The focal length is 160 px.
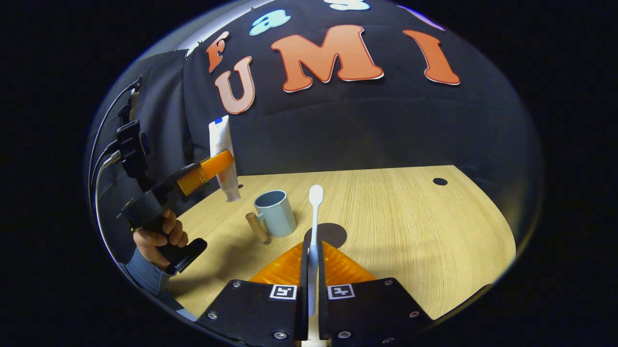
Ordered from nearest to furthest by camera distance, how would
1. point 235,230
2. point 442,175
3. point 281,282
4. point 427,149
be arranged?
point 281,282
point 235,230
point 442,175
point 427,149

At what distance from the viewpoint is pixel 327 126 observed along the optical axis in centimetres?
53.7

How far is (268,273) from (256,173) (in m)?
0.807

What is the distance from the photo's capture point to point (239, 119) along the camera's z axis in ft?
2.157

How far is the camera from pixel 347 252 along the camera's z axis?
0.768 feet

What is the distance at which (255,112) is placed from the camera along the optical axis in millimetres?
606

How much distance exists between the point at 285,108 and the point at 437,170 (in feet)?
2.103

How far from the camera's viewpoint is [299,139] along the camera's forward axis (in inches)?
24.14

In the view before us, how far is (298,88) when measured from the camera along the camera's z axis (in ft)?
1.567

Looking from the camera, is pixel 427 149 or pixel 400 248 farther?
pixel 427 149

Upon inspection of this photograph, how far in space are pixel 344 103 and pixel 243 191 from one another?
0.536 metres

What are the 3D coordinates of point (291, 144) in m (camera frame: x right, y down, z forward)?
(-0.085, -0.165, 0.642)

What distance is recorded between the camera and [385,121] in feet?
1.446

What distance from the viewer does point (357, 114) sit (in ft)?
1.531

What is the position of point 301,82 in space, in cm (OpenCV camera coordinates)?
(-3.9, -39.7, 45.6)

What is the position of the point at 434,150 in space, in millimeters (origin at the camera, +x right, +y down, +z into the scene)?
(443, -115, 417)

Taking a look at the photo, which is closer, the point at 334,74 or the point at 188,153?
the point at 334,74

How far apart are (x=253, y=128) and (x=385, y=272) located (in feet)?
2.488

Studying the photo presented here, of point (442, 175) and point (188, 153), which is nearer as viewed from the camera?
point (442, 175)

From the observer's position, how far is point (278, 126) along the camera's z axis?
2.009 ft

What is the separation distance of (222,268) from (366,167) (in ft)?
1.936

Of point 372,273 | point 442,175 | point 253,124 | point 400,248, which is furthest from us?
point 253,124

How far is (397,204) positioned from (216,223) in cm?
49.9
